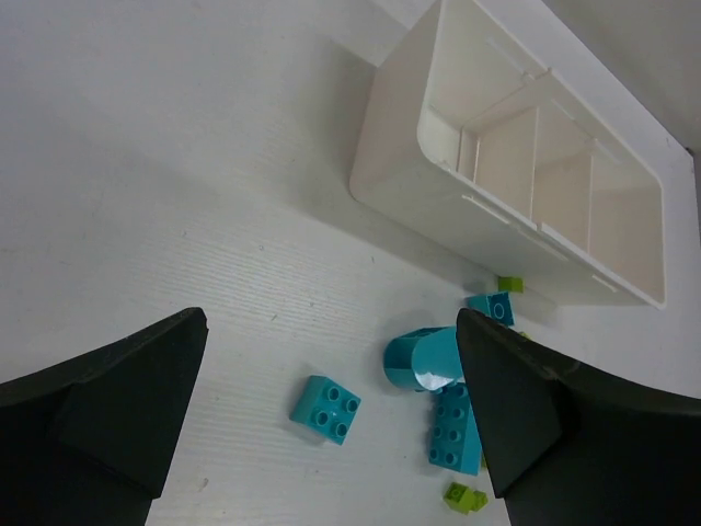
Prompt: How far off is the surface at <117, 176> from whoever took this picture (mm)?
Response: 233

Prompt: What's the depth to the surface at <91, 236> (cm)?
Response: 22.2

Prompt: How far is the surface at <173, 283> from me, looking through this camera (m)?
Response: 0.242

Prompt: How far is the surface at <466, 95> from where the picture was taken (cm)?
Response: 36.8

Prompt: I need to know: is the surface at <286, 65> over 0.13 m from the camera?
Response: yes

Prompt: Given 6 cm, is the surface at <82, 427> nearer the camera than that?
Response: no

